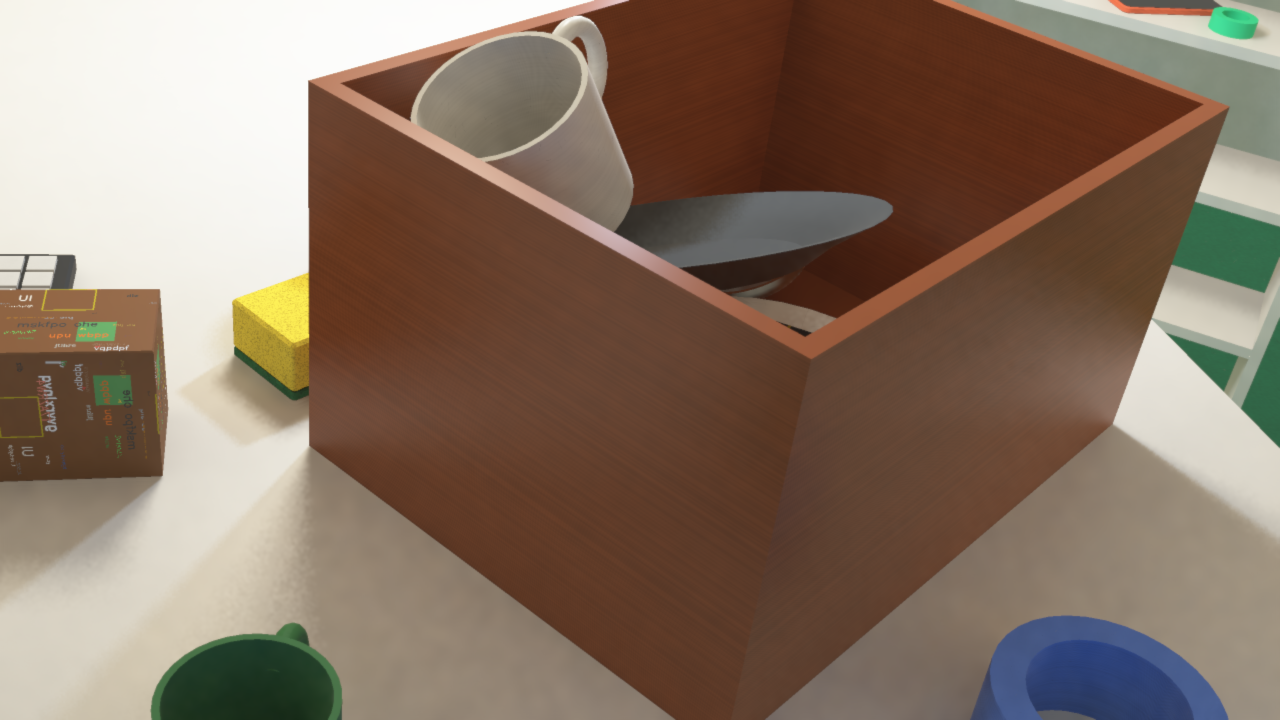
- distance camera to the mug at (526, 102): 75.8 centimeters
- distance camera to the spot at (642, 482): 65.1 centimeters
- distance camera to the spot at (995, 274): 66.7 centimeters
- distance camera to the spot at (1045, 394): 80.8 centimeters
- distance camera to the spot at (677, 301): 59.6 centimeters
